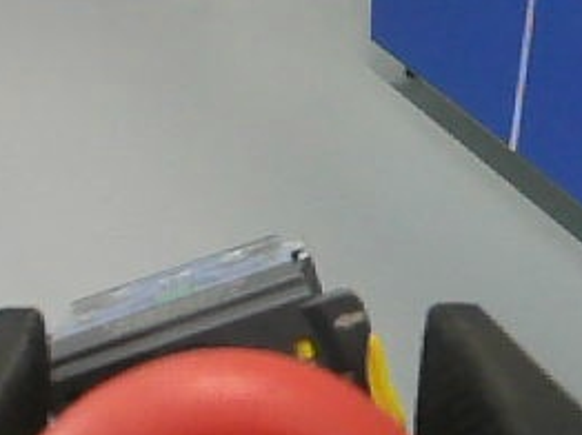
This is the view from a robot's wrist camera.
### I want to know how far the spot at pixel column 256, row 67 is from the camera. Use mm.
1990 mm

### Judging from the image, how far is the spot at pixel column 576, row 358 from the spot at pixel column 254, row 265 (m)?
1.376 m

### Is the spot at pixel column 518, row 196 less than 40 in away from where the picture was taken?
no

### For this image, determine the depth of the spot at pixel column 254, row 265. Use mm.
143 mm

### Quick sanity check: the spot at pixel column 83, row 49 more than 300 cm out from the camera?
no

